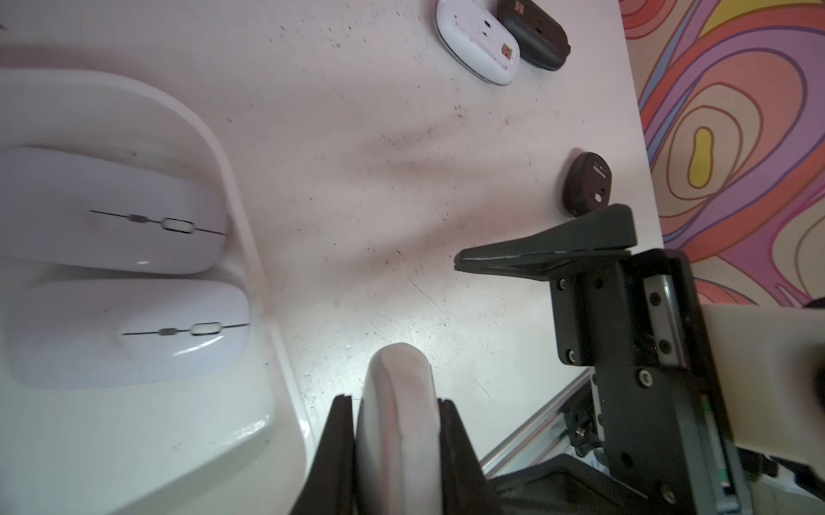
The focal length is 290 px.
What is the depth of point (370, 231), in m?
0.26
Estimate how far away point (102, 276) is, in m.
0.17
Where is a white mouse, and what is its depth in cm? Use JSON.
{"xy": [87, 211], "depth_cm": 15.5}
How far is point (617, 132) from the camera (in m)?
0.45
